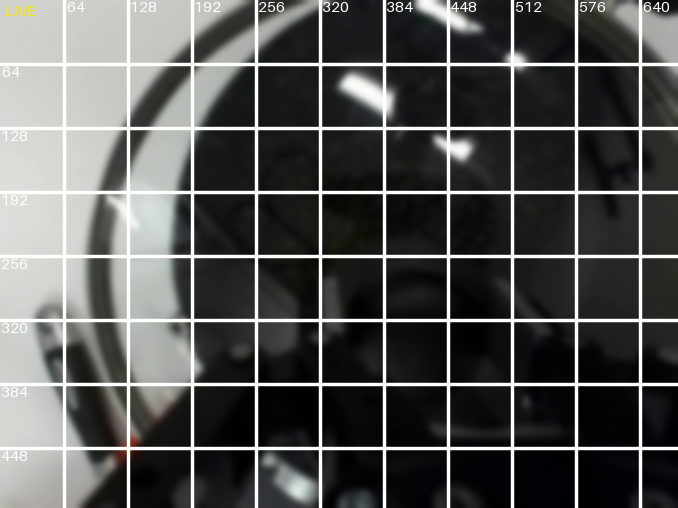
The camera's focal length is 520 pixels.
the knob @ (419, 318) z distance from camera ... 6.6 inches.
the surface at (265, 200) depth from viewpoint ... 9.5 inches.
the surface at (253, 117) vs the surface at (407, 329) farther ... The surface at (253, 117).
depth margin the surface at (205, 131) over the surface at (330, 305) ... 3.3 inches.
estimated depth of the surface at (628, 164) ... 9.0 inches.
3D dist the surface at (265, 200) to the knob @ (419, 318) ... 4.1 inches.
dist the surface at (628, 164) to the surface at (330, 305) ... 6.3 inches.
